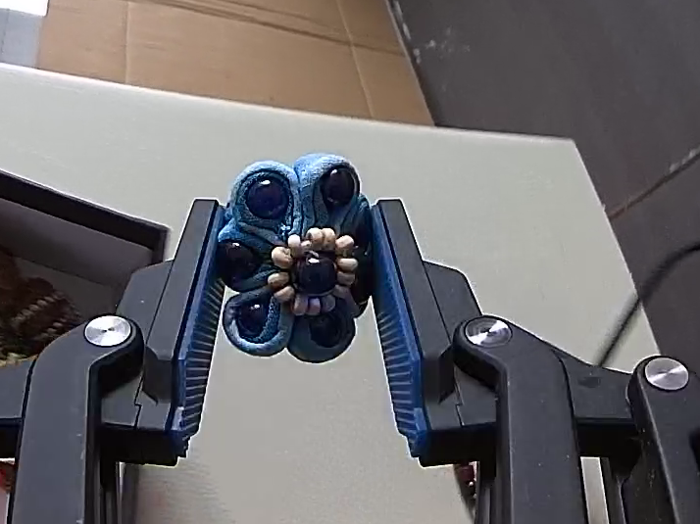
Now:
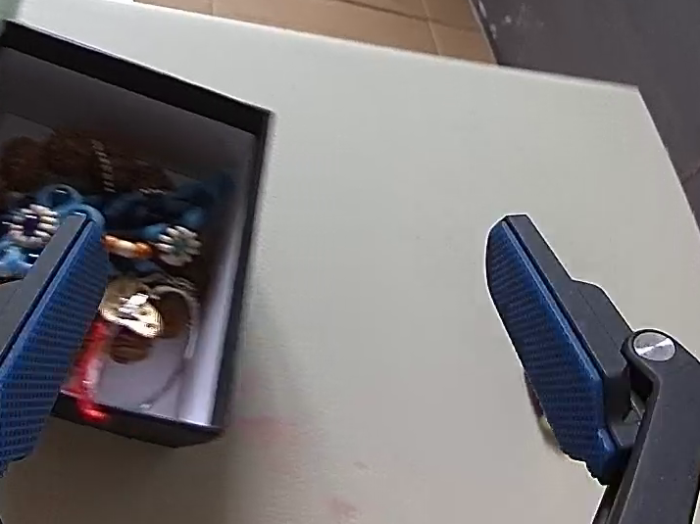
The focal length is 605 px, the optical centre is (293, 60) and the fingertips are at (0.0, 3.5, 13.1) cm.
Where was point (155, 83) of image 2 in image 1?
[29, 193]
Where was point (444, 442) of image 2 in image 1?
out of view
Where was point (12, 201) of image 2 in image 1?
out of view
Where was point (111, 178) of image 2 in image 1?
out of view
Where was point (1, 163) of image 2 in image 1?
out of view
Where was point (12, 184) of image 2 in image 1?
out of view
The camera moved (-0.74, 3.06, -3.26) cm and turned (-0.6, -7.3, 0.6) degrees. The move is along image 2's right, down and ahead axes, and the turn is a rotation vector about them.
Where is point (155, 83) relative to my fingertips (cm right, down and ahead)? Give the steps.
In image 1: (29, 193)
Lens distortion: too large to triangulate
Depth ≈ 20.5 cm
Right of the camera = (x − centre x) × depth / focal length = (155 − 293) × 20.5 / 605 = -4.7 cm
Down from the camera = (y − centre y) × depth / focal length = (83 − 60) × 20.5 / 605 = 0.8 cm
From the fingertips = (right, down, depth) − fingertips = (-4.7, 0.8, 20.5) − (0.0, 3.5, 13.1) = (-4.7, -2.7, 7.4) cm
Between the fingers? no
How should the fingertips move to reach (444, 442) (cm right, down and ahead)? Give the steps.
In image 1: out of view, so can't triangulate
Depth ≈ 20.9 cm
Right of the camera ≈ 6.3 cm
Down from the camera ≈ 15.9 cm
From the fingertips = (right, down, depth) − fingertips = (6.3, 15.9, 20.9) − (0.0, 3.5, 13.1) = (6.3, 12.4, 7.8) cm
Between the fingers? no
